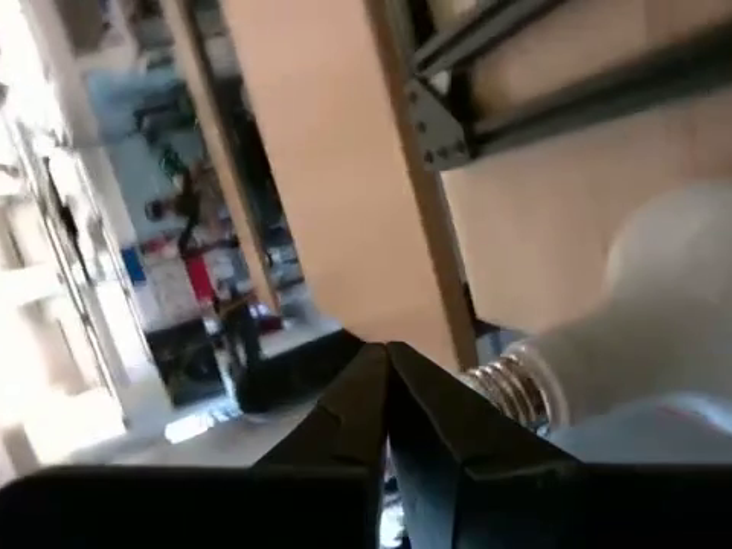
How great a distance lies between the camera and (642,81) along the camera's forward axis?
18.2 cm

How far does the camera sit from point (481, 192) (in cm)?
33.3

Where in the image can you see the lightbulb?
(685, 298)

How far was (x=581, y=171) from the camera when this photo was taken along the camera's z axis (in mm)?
247

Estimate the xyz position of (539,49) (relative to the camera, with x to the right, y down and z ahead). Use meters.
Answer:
(0.084, -0.110, 0.244)

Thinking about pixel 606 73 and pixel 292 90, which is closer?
pixel 606 73

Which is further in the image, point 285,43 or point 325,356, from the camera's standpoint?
point 325,356

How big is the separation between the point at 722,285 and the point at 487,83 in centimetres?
17.6

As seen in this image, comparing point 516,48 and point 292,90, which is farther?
point 292,90

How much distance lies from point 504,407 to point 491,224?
0.666 feet

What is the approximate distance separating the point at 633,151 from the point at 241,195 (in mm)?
2101

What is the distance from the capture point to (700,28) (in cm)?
17.4

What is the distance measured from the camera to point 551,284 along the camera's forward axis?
0.297m

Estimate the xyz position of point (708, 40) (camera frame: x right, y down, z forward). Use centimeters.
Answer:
(10.6, -7.3, 15.8)

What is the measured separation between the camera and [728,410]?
0.161 metres

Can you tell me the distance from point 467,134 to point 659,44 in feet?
0.364

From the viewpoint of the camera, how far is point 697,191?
0.565 feet

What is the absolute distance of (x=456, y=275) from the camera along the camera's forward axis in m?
0.500
